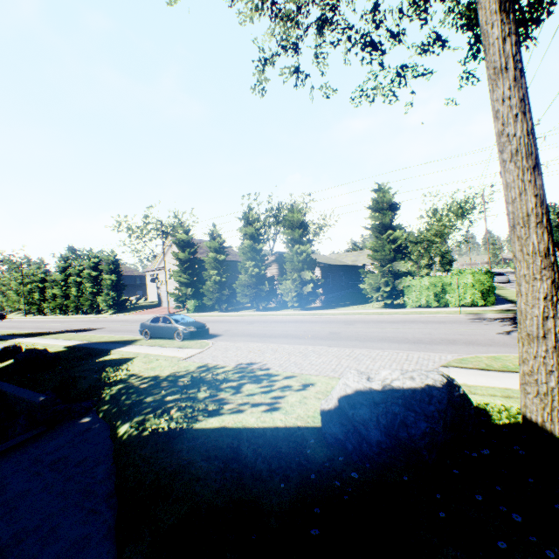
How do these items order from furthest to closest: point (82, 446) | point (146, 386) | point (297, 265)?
point (297, 265) > point (146, 386) > point (82, 446)

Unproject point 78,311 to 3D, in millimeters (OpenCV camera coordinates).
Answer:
(-36736, 5817, 51000)

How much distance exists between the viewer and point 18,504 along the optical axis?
561 cm

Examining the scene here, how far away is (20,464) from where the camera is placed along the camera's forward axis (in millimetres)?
6891

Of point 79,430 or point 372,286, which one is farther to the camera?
point 372,286

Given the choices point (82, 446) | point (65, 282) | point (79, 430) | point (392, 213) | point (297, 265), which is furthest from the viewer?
point (65, 282)

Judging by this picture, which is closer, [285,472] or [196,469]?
[285,472]

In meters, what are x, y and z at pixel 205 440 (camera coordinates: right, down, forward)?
(-1.58, 3.45, 5.98)

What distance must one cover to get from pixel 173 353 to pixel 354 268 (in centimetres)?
3397

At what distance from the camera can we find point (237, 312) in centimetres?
3222

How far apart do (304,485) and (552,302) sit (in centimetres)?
538

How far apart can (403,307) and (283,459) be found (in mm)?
20988

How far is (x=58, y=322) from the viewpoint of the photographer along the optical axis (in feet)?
130

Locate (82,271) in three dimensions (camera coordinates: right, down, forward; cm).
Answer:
(-3638, -153, 5162)

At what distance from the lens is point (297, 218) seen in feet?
90.5

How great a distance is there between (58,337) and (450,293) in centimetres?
3156

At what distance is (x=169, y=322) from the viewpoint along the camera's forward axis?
17078 mm

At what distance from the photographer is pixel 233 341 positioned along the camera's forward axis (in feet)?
51.6

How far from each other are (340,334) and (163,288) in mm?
39026

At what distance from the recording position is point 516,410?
5.97m

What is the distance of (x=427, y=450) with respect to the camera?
4578mm

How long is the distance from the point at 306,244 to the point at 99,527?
83.4ft

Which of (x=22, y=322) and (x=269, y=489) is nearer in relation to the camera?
(x=269, y=489)
